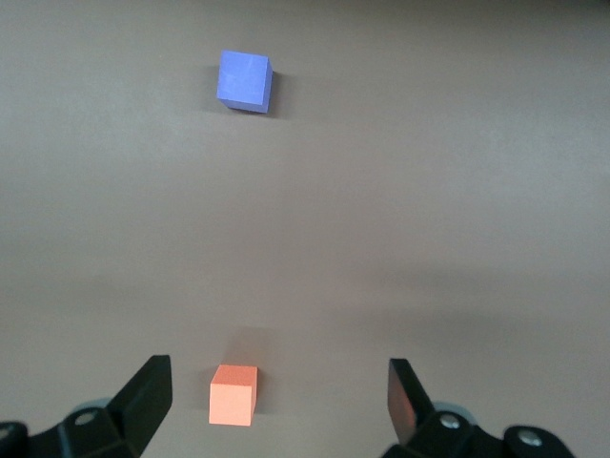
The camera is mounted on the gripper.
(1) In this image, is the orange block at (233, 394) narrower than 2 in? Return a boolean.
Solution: false
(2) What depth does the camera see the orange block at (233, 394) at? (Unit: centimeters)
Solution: roughly 52.7 cm
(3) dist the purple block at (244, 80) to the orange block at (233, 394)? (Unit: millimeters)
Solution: roughly 429 mm
